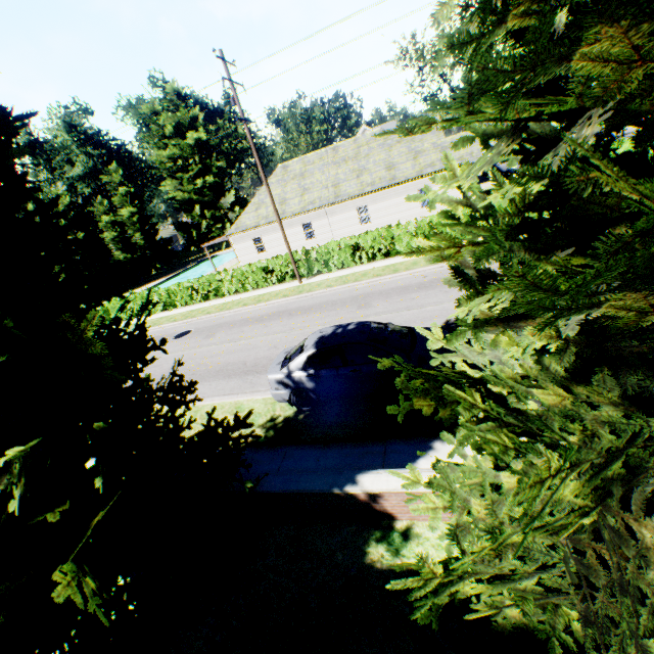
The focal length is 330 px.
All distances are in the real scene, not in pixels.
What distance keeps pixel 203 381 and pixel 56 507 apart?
913 centimetres

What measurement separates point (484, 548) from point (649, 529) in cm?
83

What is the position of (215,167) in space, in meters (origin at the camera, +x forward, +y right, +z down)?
(53.16, -18.19, -26.00)

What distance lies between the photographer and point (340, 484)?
205 inches

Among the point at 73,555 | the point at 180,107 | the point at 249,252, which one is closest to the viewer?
the point at 73,555

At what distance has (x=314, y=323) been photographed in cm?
1387

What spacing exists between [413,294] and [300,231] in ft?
59.3

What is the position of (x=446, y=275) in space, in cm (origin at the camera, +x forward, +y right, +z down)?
(1435, 522, -226)

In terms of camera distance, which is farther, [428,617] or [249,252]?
[249,252]

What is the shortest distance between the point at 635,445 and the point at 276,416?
759 cm

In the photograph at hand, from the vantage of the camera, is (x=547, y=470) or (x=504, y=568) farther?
(x=504, y=568)

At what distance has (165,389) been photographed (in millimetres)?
5820

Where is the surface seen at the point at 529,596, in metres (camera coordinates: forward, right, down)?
(2.26, 1.40, 1.86)

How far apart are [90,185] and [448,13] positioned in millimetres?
63438

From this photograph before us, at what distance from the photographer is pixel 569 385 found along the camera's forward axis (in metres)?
2.05

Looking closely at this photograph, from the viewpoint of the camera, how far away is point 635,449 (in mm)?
1847

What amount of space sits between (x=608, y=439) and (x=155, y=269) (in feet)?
206

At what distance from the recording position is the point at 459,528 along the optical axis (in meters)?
2.18

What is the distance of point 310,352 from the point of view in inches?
313

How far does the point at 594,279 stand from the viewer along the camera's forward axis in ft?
3.29

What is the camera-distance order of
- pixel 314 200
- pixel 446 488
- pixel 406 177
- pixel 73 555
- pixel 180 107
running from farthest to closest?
1. pixel 180 107
2. pixel 314 200
3. pixel 406 177
4. pixel 73 555
5. pixel 446 488

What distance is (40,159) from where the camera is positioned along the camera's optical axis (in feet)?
167
